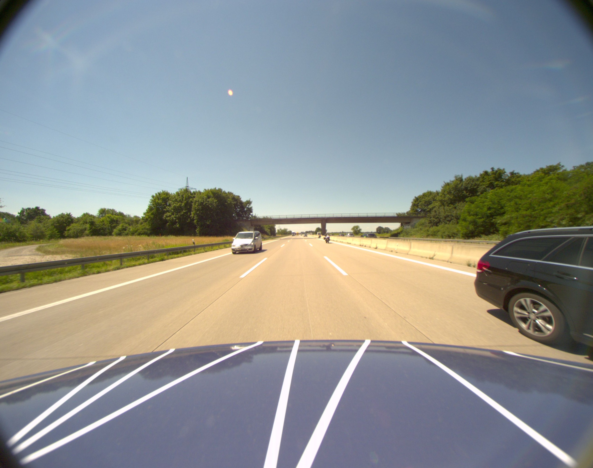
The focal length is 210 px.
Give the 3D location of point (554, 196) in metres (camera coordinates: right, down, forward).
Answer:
(30.19, -4.71, 24.44)

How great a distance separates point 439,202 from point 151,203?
9145 cm

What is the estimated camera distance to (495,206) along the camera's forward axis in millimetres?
34542

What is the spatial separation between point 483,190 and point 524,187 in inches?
755

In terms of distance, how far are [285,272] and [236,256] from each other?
8352mm

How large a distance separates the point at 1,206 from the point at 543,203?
408 ft

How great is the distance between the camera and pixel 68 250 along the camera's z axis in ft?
81.1

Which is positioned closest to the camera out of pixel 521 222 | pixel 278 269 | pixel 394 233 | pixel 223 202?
pixel 278 269

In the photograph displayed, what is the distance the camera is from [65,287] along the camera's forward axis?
7.41 meters

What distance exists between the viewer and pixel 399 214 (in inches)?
2731

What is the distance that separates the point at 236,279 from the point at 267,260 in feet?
17.0

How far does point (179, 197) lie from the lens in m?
66.2

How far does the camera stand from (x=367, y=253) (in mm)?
15143

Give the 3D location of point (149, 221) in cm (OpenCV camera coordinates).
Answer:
(-4956, -498, 6979)

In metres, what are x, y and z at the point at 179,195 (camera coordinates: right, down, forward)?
(-38.36, -13.24, 67.47)

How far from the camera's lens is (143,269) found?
1081 centimetres

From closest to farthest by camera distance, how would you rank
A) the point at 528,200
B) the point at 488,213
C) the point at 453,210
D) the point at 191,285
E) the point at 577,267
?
1. the point at 577,267
2. the point at 191,285
3. the point at 528,200
4. the point at 488,213
5. the point at 453,210

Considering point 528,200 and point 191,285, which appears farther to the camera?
point 528,200

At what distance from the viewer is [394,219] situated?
202 ft

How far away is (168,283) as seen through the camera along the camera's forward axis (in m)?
7.48

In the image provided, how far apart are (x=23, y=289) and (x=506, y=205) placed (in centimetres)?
4687

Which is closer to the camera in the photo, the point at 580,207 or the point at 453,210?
the point at 580,207
